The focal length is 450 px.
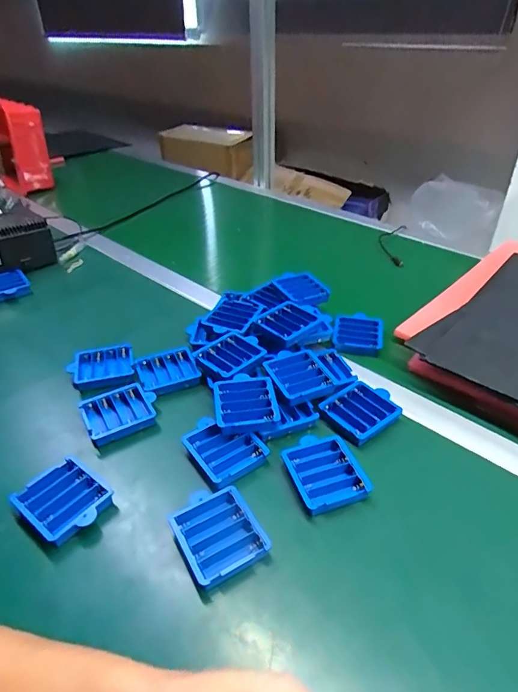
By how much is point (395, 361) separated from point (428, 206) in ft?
3.112

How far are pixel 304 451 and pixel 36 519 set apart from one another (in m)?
0.250

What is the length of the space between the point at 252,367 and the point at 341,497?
0.640 ft

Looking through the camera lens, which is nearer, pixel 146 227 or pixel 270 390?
pixel 270 390

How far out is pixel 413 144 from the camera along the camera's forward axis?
182.1cm

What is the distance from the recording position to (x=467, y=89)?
5.604 ft

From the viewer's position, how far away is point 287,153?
7.169ft

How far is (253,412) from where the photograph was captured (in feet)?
1.548

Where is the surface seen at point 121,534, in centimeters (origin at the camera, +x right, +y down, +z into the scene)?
(-12.2, 16.6, 40.0)

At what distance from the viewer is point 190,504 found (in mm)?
396

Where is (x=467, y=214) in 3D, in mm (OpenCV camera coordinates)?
(594, -375, 1288)

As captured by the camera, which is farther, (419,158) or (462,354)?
(419,158)

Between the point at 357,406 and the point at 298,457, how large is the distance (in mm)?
103

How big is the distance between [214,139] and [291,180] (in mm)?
511

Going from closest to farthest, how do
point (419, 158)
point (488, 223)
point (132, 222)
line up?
point (132, 222)
point (488, 223)
point (419, 158)

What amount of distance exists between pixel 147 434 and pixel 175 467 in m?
0.060

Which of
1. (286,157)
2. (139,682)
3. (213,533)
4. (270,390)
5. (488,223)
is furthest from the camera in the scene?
(286,157)

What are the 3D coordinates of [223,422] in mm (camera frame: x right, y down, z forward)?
(-36, 78, 462)

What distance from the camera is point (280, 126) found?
81.22 inches

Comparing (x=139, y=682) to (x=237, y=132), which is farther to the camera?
(x=237, y=132)

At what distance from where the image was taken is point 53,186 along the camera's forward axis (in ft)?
3.991

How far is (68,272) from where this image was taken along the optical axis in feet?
2.671

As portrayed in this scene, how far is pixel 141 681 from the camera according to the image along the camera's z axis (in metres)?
0.236
